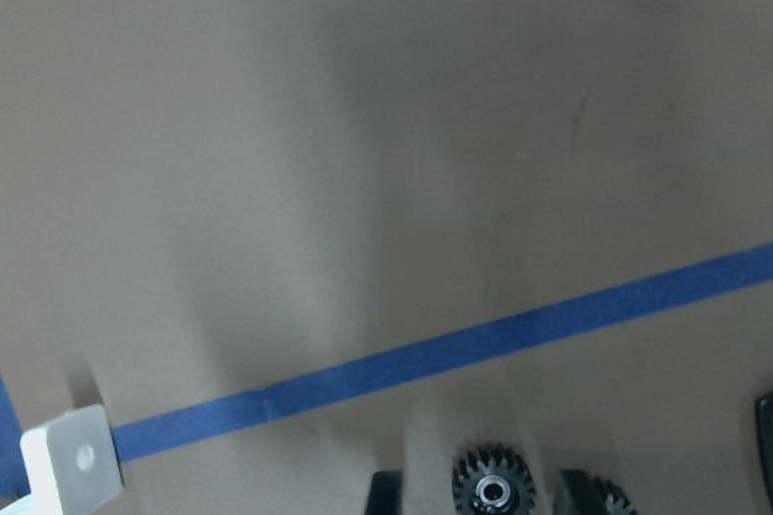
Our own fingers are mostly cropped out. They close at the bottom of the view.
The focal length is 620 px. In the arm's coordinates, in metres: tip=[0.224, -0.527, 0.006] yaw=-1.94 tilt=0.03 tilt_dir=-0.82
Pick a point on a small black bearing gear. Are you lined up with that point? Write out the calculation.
Small black bearing gear: pixel (494, 492)
Where the gripper would land: (476, 494)
Gap right in the picture ≈ 0.004 m
Gap up in the picture ≈ 0.000 m
Picture right, in the arm's axes = (cos(yaw), sin(yaw)) = (cos(-1.94), sin(-1.94)) = (-0.361, -0.933)
Picture up, in the arm's axes = (-sin(yaw), cos(yaw)) = (0.933, -0.361)
Move = gap right × picture right + gap up × picture up = 0.004 × (-0.361, -0.933) + 0.000 × (0.933, -0.361) = (-0.001, -0.004) m
Goal = tip + move = (0.224, -0.527) + (-0.001, -0.004) = (0.223, -0.531) m
Distance to move = √((-0.001)² + (-0.004)²) = 0.004 m
Lined up (within 0.02 m)? 0.004 < 0.02, so yes
